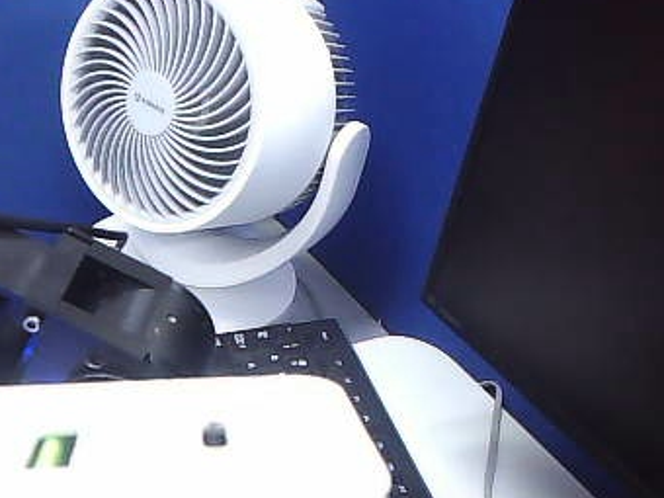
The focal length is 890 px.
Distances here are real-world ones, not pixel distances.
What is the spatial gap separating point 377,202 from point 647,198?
0.405 m

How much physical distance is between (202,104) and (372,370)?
0.263 metres

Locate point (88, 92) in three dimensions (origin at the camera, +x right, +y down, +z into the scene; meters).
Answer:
(-0.189, -0.122, 0.682)

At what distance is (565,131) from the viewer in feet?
1.559

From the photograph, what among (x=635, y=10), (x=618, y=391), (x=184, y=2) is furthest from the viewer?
(x=184, y=2)

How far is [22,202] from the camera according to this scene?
821 millimetres

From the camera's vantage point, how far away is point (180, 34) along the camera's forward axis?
62.9cm

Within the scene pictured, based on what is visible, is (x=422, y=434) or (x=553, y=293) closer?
(x=553, y=293)

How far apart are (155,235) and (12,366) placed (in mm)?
528

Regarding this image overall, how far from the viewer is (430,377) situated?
2.449ft

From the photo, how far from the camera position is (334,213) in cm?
72.6

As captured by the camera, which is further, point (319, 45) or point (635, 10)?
point (319, 45)

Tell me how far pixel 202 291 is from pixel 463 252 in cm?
29.7

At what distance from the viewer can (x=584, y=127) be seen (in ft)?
1.524

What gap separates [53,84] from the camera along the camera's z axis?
30.53 inches

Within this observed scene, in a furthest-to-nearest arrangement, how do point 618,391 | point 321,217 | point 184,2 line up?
point 321,217
point 184,2
point 618,391

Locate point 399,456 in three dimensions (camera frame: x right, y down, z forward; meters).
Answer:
(0.046, 0.141, 0.606)

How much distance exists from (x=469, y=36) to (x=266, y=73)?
0.187 m

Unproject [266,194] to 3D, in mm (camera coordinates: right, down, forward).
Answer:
(-49, -41, 665)

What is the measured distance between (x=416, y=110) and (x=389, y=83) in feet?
0.147

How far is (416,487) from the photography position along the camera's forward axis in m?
0.587

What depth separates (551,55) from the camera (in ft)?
1.547

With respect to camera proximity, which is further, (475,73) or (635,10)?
(475,73)
